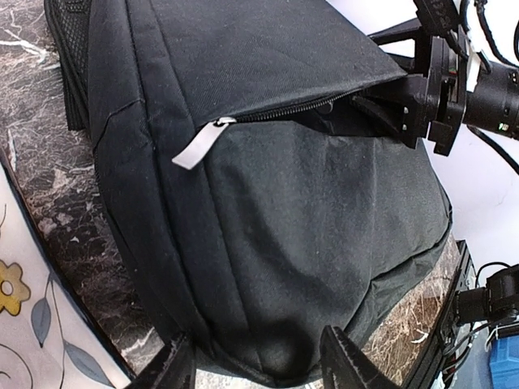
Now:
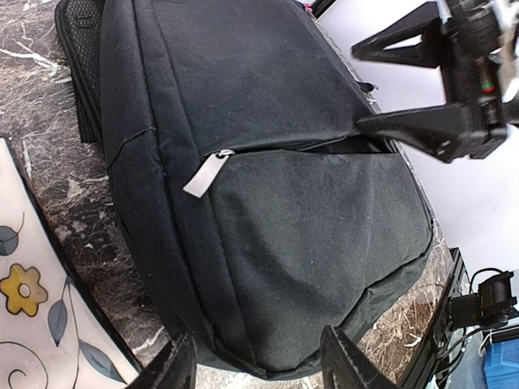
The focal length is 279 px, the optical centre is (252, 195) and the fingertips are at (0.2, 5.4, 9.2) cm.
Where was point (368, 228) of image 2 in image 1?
[373, 216]
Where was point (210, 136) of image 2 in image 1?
[207, 103]
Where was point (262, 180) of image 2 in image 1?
[267, 154]
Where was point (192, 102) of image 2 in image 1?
[186, 72]
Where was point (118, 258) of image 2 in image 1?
[106, 252]
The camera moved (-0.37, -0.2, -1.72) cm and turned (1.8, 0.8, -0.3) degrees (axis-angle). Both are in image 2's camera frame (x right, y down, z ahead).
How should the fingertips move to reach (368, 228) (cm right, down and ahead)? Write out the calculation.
In image 1: (373, 216)
Lens distortion: small
Without the rotation = (373, 216) rotated by (-1.8, -0.8, 0.3) degrees = (369, 225)
Parallax in y = 225 − 228 = -3 px, too small to triangulate
Estimated depth ≈ 18.1 cm
Right of the camera ≈ 8.1 cm
Down from the camera ≈ 2.3 cm
Offset = (right, down, depth) − fingertips = (8.1, 2.3, 18.1) − (0.2, 5.4, 9.2) = (7.9, -3.1, 8.9) cm
Would closing now pinch that exact spot? no
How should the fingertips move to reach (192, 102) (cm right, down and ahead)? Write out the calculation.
In image 1: (186, 72)
Lens distortion: too large to triangulate
Estimated depth ≈ 13.8 cm
Right of the camera ≈ -3.1 cm
Down from the camera ≈ -4.9 cm
Offset = (right, down, depth) − fingertips = (-3.1, -4.9, 13.8) − (0.2, 5.4, 9.2) = (-3.3, -10.3, 4.6) cm
Would closing now pinch that exact spot? no
